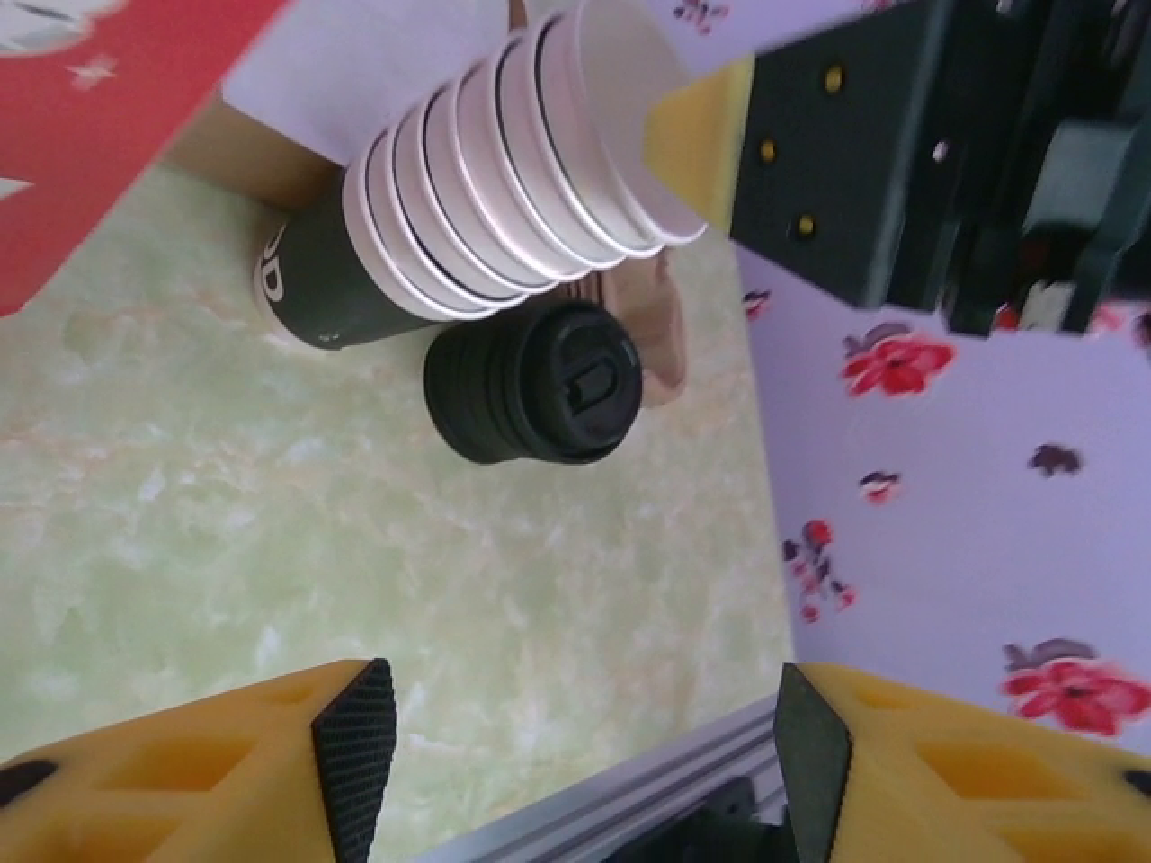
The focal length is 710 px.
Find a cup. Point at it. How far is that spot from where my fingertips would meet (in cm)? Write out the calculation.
Where the fingertips would meet: at (583, 651), depth ~ 9.5 cm
Cup: at (536, 382), depth ~ 35.1 cm
Ahead = object depth - fingertip depth = 35.1 - 9.5 = 25.6 cm
Right of the fingertips ~ -2.0 cm
Down from the fingertips ~ -5.4 cm
Total distance = sqrt(ahead**2 + right**2 + down**2) = sqrt(25.6**2 + (-2.0)**2 + (-5.4)**2) = 26.2 cm
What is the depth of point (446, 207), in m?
0.249
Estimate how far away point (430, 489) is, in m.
0.406
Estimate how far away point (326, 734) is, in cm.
7.3
